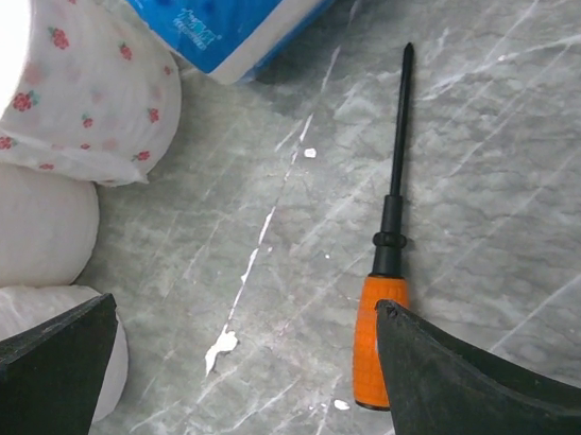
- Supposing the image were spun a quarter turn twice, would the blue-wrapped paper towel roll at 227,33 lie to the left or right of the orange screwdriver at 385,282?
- Right.
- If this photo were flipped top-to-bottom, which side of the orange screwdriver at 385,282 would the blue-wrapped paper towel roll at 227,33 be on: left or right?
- Left.
